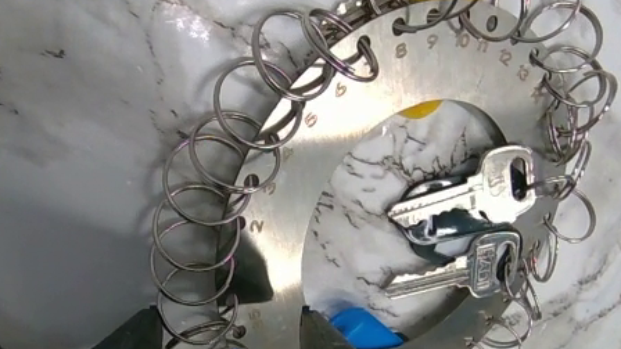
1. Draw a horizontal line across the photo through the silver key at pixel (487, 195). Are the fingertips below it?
Yes
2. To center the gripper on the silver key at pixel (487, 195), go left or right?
Right
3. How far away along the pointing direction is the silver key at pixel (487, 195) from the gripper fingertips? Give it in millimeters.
47 millimeters
